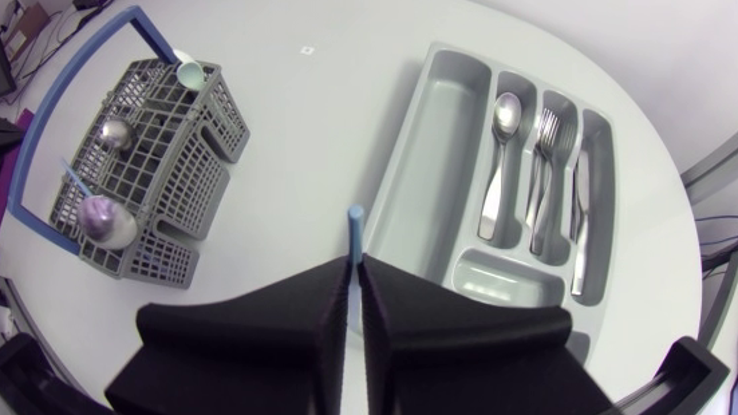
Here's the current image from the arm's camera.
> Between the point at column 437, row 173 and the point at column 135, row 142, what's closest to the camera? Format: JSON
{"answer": "point at column 135, row 142"}
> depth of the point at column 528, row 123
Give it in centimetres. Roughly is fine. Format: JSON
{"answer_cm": 33}
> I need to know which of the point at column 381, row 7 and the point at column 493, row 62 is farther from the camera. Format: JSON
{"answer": "point at column 381, row 7"}
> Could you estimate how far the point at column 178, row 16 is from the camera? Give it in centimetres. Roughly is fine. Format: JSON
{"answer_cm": 45}
